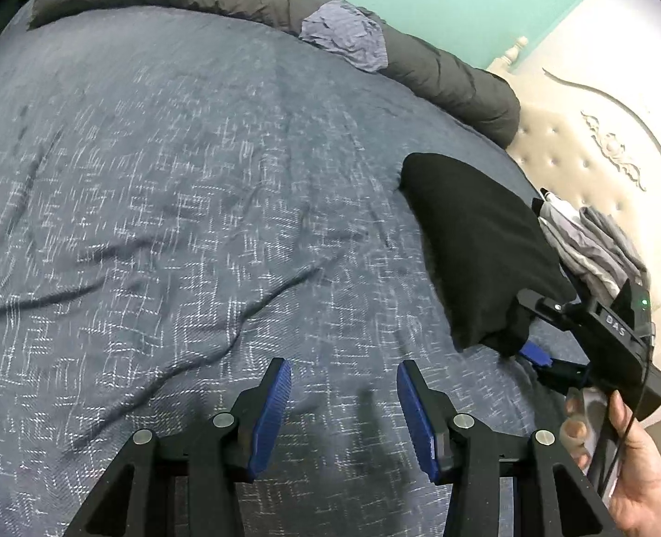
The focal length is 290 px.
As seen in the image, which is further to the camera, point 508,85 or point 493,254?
point 508,85

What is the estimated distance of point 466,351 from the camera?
0.687 ft

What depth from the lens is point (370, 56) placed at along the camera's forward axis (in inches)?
25.10

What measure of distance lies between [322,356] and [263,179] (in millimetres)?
131

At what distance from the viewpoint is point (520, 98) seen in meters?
0.86

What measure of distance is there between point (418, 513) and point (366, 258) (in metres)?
0.18

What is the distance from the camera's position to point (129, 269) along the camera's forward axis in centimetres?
11.8

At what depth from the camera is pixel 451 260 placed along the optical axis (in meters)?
0.24

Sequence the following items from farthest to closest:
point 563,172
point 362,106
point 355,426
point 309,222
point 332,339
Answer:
point 563,172
point 362,106
point 309,222
point 332,339
point 355,426

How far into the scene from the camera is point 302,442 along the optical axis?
0.381 feet

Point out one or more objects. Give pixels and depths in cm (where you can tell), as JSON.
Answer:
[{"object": "crumpled blue-grey garment", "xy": [342, 42], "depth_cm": 59.5}, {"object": "folded black garment", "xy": [476, 251], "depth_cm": 22.7}, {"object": "grey-blue bedspread", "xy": [203, 205], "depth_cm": 16.1}, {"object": "rolled dark duvet", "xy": [435, 75], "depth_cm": 72.7}, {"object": "cream headboard", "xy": [611, 149]}]

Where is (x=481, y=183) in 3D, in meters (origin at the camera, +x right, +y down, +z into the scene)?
(0.169, -0.099, 0.280)

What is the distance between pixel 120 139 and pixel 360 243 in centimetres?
20.4

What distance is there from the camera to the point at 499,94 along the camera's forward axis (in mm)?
771

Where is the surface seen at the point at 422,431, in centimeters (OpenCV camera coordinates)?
(2.7, 4.8, 7.1)

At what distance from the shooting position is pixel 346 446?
123mm

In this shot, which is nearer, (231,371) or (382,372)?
(231,371)

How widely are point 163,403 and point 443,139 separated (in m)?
0.69
